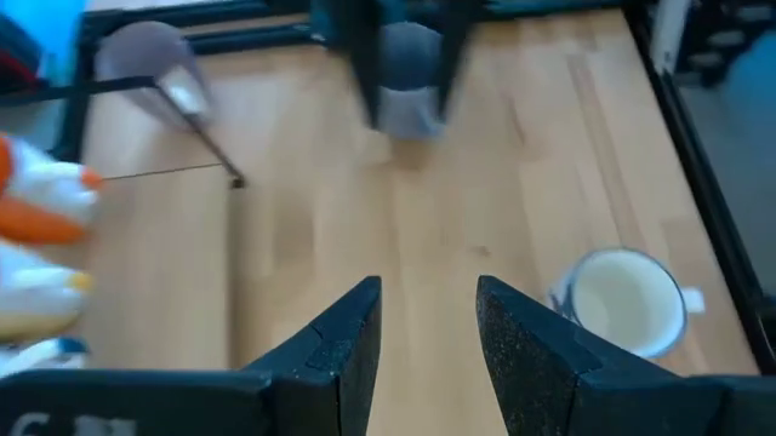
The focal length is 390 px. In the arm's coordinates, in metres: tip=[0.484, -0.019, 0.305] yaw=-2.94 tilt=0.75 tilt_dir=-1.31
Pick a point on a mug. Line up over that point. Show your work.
Mug: pixel (618, 296)
Going straight down, the gripper lands at: (419, 361)
Error right in the image ≈ 0.158 m
Error up in the image ≈ 0.041 m
Image right, in the arm's axes = (cos(yaw), sin(yaw)) = (cos(-2.94), sin(-2.94)) = (-0.980, -0.200)
Image up, in the arm's axes = (-sin(yaw), cos(yaw)) = (0.200, -0.980)
Move = error right × image right + error up × image up = 0.158 × (-0.980, -0.200) + 0.041 × (0.200, -0.980) = (-0.147, -0.072) m
Goal = tip + move = (0.484, -0.019) + (-0.147, -0.072) = (0.337, -0.091) m
Distance to move = √((-0.147)² + (-0.072)²) = 0.164 m
Already lined up (within 0.02 m)? 0.164 ≥ 0.02, so no
